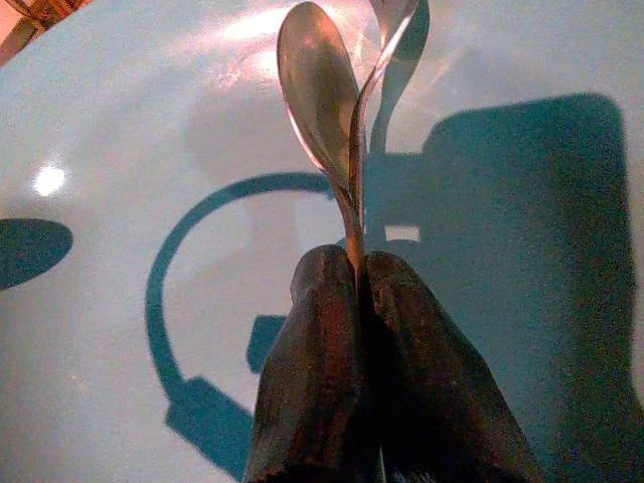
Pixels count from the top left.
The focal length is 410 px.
Does the spoon @ (314, 91) appear deeper in the image than the spot at pixel (458, 448)? (Y/N)
Answer: Y.
What's the distance from my viewpoint to the spot at pixel (101, 226)? Answer in a sentence.
Answer: The depth of the spot at pixel (101, 226) is 136 mm.
Measure the spot at pixel (458, 448) to the spoon @ (314, 91), straight line. Answer in a sentence.
Answer: The distance from the spot at pixel (458, 448) to the spoon @ (314, 91) is 91 mm.
Estimate depth: the spot at pixel (116, 380). Answer in a sentence.
Answer: The spot at pixel (116, 380) is at a depth of 116 mm.
Using depth, how far is the spot at pixel (116, 380) from the spot at pixel (27, 423)? Answer in a sentence.
Answer: Measured point to point, the spot at pixel (116, 380) and the spot at pixel (27, 423) are 23 mm apart.
